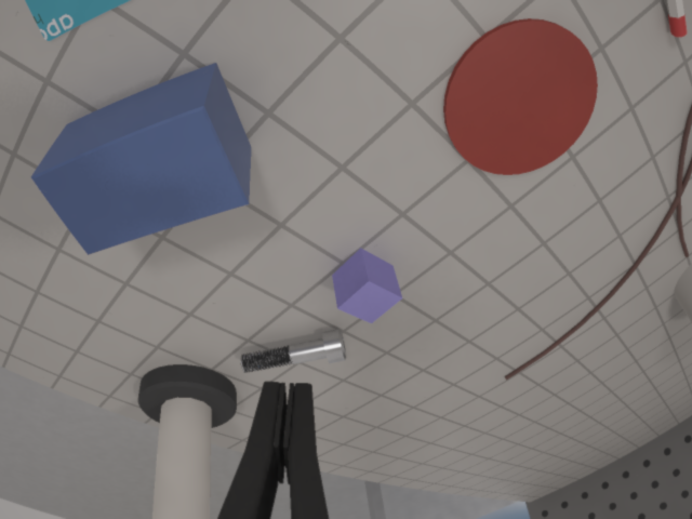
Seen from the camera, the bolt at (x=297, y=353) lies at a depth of 34.4 centimeters.
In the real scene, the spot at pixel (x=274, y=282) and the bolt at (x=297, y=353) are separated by 6.5 centimeters, point to point.
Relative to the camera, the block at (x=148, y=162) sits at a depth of 17.7 centimeters.
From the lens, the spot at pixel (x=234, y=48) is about 19.9 centimeters away.
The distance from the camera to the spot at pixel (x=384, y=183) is 26.7 centimeters.
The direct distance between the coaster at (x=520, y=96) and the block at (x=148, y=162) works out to 19.2 centimeters.
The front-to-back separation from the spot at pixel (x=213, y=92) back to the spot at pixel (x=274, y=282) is 12.8 centimeters.
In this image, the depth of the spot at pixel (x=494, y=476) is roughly 72.3 centimeters.
